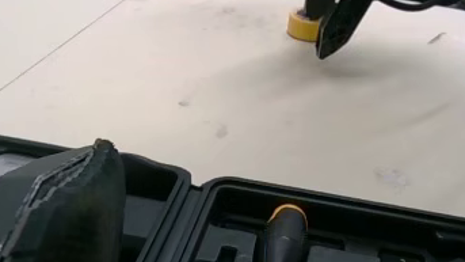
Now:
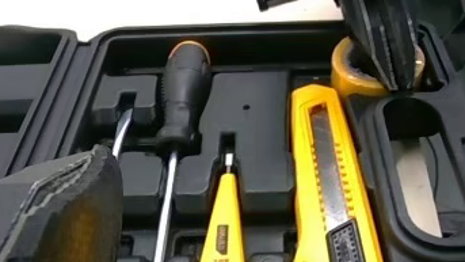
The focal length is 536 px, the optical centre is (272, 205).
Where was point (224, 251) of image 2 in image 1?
out of view
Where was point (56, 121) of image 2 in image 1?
out of view
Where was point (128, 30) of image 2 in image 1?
[237, 181]
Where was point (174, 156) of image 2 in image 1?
out of view
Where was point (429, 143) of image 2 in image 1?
out of view
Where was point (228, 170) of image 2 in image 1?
out of view
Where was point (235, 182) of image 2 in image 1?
out of view
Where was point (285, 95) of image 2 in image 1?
out of view
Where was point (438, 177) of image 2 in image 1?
out of view
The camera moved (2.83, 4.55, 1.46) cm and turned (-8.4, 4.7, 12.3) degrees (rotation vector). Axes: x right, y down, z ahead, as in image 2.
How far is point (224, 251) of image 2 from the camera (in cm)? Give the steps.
In image 1: out of view, so can't triangulate
Depth: about 20.9 cm
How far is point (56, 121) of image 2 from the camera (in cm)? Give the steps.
In image 1: out of view, so can't triangulate
Depth: about 25.3 cm
